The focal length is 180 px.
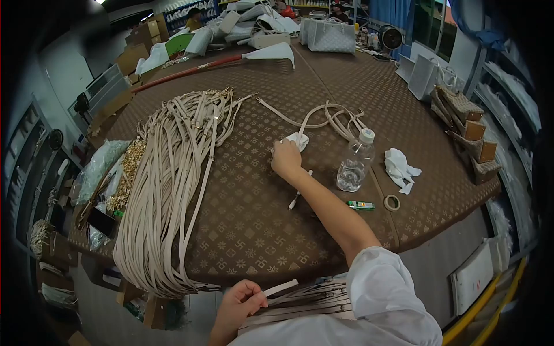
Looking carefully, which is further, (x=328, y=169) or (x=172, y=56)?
(x=172, y=56)

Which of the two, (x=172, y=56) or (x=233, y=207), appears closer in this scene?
(x=233, y=207)

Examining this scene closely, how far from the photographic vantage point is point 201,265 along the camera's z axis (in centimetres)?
35.8

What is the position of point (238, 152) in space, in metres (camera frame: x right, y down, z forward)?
(-0.122, -0.067, 0.552)

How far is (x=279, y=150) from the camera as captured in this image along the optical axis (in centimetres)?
43.1

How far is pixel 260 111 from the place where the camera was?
662 mm

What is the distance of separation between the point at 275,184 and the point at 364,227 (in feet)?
0.859

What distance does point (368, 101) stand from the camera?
0.692 meters

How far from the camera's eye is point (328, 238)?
1.246 feet

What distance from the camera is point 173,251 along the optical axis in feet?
1.240

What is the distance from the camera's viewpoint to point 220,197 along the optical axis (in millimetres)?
466

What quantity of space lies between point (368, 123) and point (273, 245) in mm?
560

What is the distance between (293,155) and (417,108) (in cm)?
83.0

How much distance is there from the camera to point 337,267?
0.340 meters

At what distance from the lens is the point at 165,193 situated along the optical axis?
442 mm

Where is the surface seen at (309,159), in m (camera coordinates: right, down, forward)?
(0.096, -0.043, 0.514)

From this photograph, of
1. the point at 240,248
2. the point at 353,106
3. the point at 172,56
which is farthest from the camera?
the point at 172,56

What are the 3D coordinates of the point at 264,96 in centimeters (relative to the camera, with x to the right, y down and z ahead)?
(-5.0, -33.3, 71.8)

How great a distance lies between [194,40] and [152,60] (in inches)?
28.97

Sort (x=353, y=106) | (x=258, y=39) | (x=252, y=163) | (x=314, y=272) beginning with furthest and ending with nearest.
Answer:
(x=258, y=39) > (x=353, y=106) > (x=252, y=163) > (x=314, y=272)

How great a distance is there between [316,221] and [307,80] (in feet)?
2.319

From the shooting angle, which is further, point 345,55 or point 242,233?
point 345,55

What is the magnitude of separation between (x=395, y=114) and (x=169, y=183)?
36.95 inches
